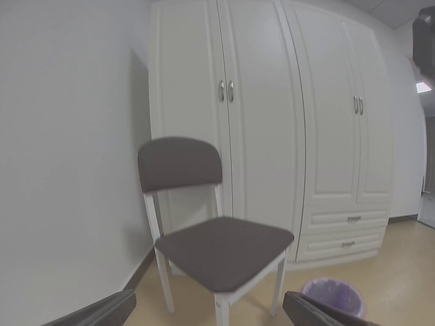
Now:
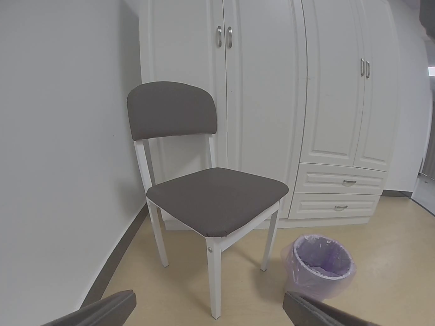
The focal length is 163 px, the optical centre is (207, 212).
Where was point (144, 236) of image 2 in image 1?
[151, 281]
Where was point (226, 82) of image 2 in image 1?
[229, 134]
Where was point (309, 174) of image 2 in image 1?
[314, 216]
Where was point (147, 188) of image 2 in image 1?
[155, 239]
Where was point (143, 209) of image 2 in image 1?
[150, 253]
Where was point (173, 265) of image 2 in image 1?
[180, 313]
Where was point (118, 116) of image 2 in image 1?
[129, 164]
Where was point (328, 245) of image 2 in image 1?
[338, 287]
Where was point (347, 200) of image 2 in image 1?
[353, 236]
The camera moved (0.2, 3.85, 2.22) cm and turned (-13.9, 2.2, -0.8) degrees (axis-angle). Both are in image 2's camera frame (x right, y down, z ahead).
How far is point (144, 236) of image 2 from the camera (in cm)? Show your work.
In image 1: (151, 281)
Lens distortion: too large to triangulate
Depth by eye ≈ 102.4 cm
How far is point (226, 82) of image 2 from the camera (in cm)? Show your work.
In image 1: (229, 134)
Lens distortion: too large to triangulate
Depth by eye ≈ 61.9 cm
